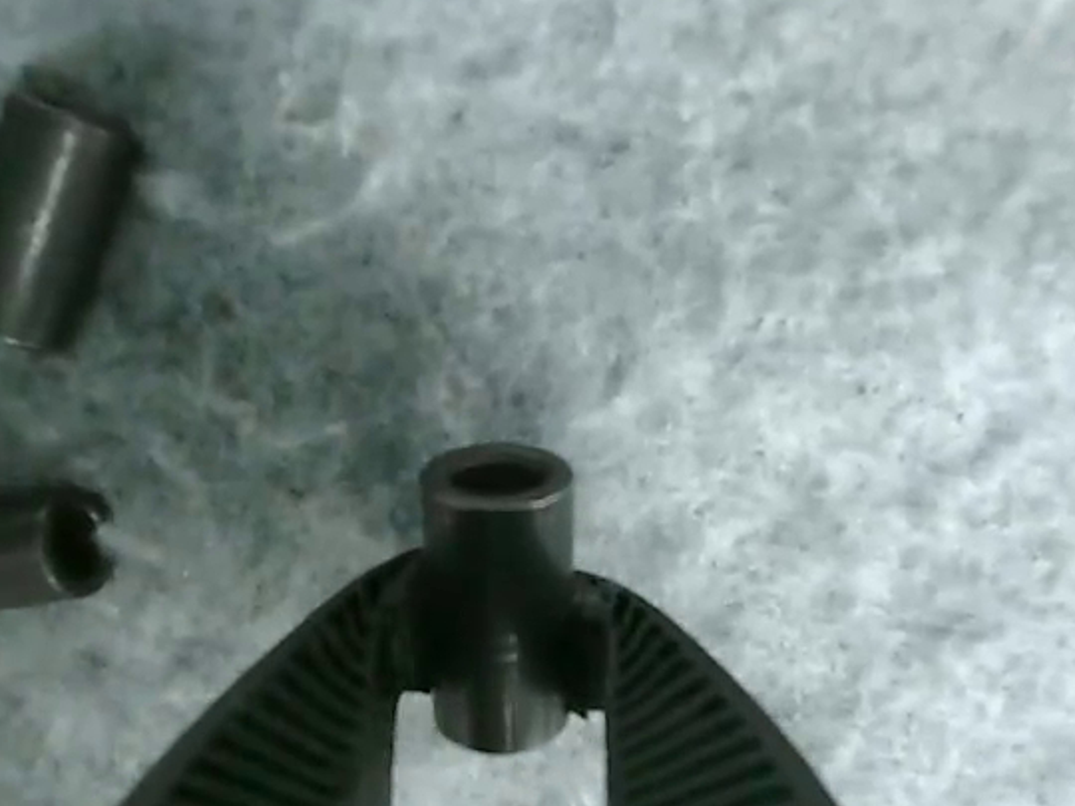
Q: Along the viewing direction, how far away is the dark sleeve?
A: Looks like 10.5 cm.
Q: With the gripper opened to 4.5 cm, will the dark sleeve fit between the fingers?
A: Yes.
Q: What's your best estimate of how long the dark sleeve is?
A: Probably 3.9 cm.
